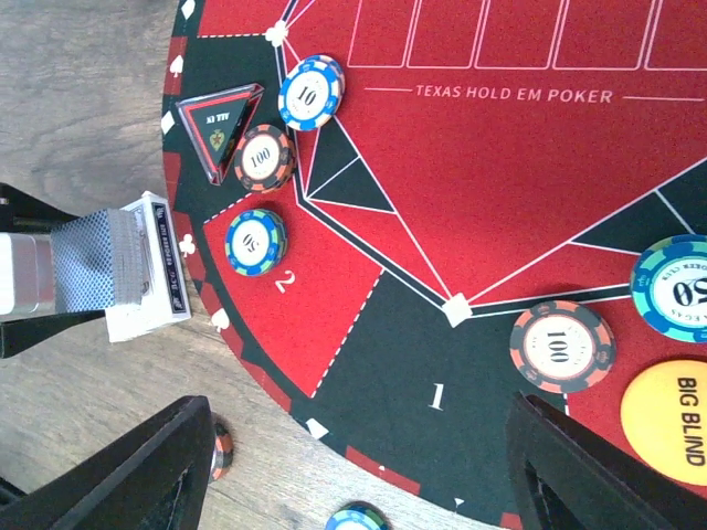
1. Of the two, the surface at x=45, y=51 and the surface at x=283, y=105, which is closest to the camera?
the surface at x=283, y=105
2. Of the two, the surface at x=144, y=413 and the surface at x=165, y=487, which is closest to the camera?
the surface at x=165, y=487
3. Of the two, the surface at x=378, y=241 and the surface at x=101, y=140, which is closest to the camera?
the surface at x=378, y=241
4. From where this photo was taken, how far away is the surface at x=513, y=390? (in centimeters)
20.5cm
